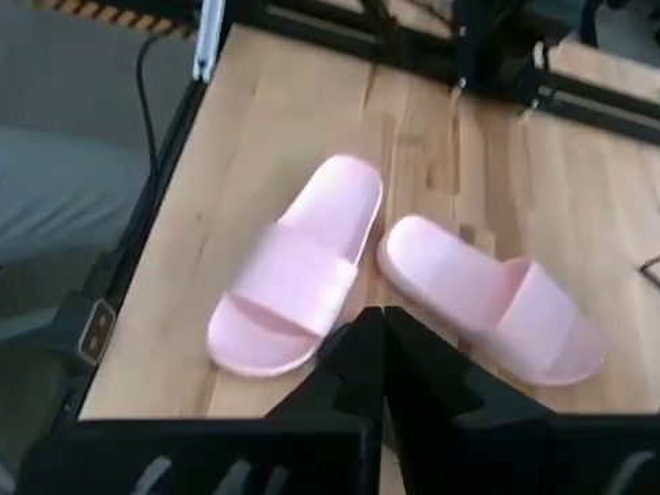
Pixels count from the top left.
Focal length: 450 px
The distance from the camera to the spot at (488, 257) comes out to 18.1 inches.
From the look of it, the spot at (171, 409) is 14.4 inches from the camera.
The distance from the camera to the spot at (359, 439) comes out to 1.4 inches.
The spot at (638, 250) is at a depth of 21.5 inches.
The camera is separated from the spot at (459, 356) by 3.0 inches.
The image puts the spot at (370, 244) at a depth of 18.6 inches.
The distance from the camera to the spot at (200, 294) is 16.2 inches.
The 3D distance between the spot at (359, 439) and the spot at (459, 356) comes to 1.8 inches.
